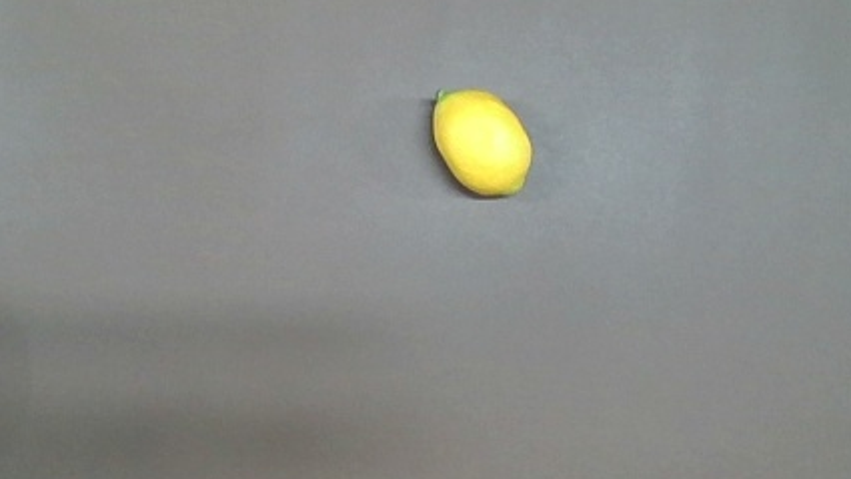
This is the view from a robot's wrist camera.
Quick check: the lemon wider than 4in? no
